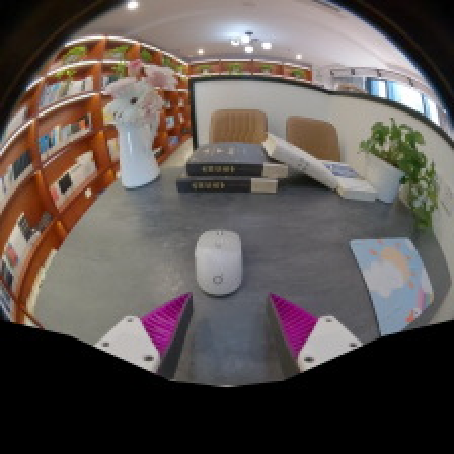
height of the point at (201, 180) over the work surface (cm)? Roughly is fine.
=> Its height is 3 centimetres.
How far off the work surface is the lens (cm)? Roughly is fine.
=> It's 21 centimetres up.
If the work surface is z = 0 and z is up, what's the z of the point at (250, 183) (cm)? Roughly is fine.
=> It's 2 centimetres up.
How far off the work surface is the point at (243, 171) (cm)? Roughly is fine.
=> It's 5 centimetres up.
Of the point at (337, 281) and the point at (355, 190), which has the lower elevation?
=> The point at (337, 281) is lower.
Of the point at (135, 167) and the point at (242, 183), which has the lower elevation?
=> It's the point at (242, 183).
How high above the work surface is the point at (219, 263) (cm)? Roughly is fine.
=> It's 4 centimetres up.
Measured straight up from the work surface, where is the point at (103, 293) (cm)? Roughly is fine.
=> It's 0 centimetres up.
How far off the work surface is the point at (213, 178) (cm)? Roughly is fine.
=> It's 3 centimetres up.
